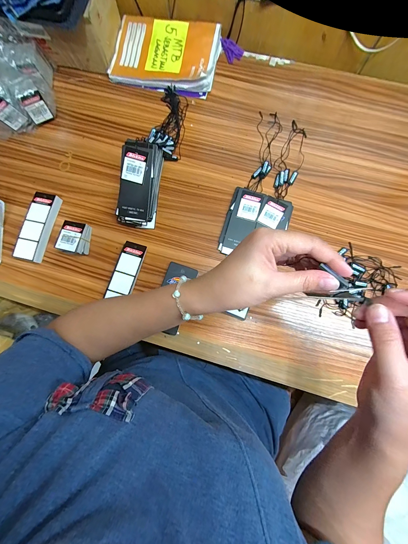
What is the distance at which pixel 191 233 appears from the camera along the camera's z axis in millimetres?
418

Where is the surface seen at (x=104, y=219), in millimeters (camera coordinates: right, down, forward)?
(-179, -96, 424)

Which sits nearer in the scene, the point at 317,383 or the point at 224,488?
the point at 224,488

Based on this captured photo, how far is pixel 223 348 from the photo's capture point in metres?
0.380

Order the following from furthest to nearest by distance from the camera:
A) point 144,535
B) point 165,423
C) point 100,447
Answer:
point 165,423 > point 100,447 > point 144,535

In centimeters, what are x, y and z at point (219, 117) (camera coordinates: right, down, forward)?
(3.0, -30.4, 46.4)

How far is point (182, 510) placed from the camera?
6.86 inches

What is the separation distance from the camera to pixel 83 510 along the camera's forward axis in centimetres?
14.7

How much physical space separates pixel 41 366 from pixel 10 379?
2.6 centimetres

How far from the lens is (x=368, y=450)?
20.1 cm

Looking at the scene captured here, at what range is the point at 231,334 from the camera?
381 mm

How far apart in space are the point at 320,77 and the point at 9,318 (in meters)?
0.771

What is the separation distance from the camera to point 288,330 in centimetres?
38.1

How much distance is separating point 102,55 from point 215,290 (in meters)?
0.533

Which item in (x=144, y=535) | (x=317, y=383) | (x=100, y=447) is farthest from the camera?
(x=317, y=383)

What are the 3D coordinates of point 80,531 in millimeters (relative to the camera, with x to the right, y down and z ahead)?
(-72, 151, 137)

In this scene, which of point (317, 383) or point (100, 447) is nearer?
point (100, 447)

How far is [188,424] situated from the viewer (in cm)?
24.3

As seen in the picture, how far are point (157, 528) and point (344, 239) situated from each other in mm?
436

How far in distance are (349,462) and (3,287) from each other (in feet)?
1.771

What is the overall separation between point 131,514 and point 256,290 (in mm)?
178

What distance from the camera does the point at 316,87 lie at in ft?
1.548
